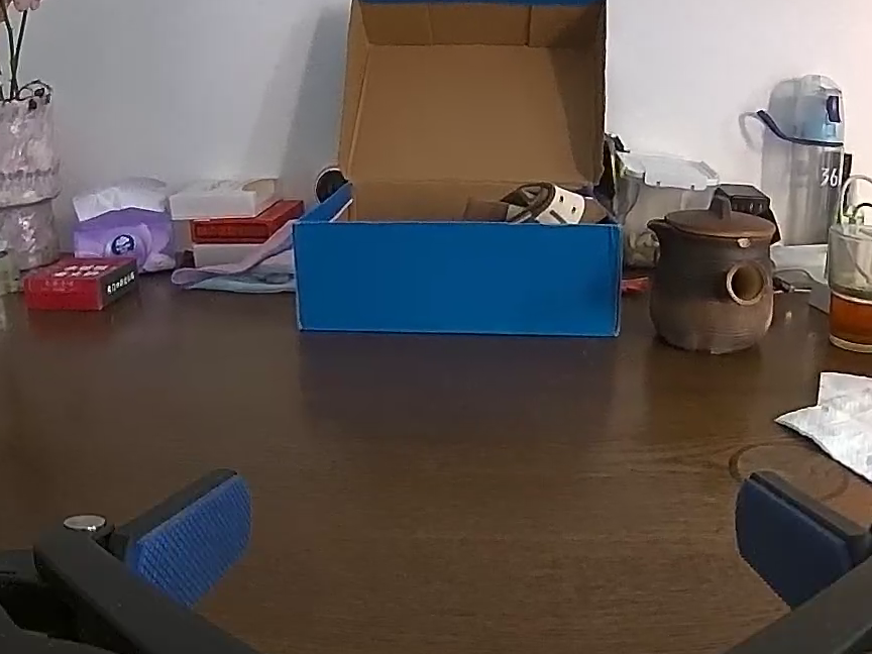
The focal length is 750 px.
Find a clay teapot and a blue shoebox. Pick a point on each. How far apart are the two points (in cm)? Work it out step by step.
Clay teapot: pixel (714, 271), depth ~ 60.9 cm
Blue shoebox: pixel (472, 90), depth ~ 90.9 cm
Gap across the image ~ 31.5 cm
Depth gap = 90.9 - 60.9 = 30.0 cm
Total distance = sqrt(gap across the image**2 + depth gap**2) = sqrt(31.5**2 + 30.0**2) = 43.5 cm
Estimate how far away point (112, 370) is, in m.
0.585
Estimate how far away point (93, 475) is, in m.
0.421
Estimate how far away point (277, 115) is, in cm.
98.1
